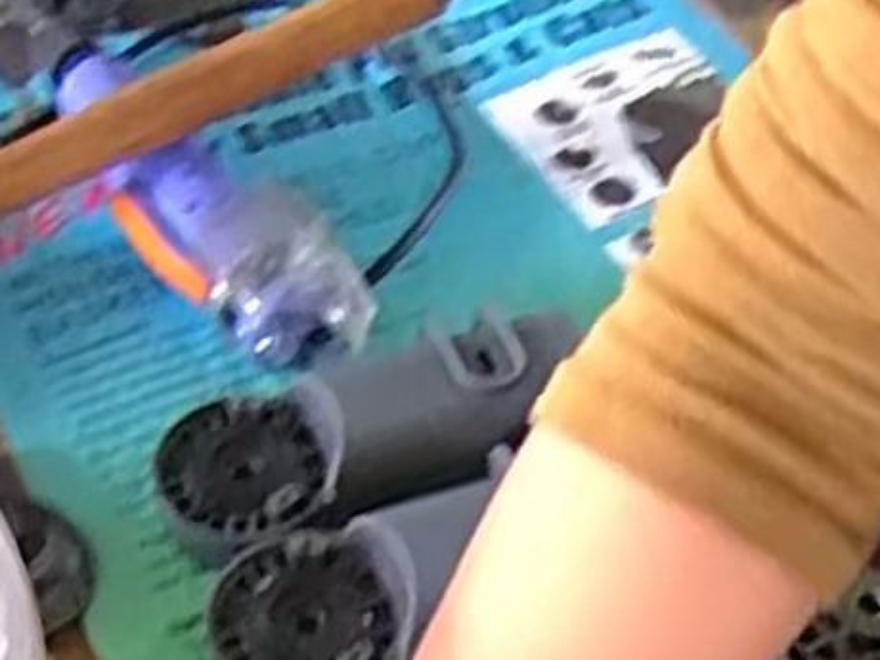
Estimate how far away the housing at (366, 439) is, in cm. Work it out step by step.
Opposite edges: (152, 480), (579, 334)
True size ≈ 16.4 cm
Size in the image = √((579 − 152)² + (480 − 334)²) = 451 px
Focal length ≈ 1410 px
Depth = focal length × true size ÷ size in the image = 1410 × 16.4 ÷ 451 = 51.3 cm
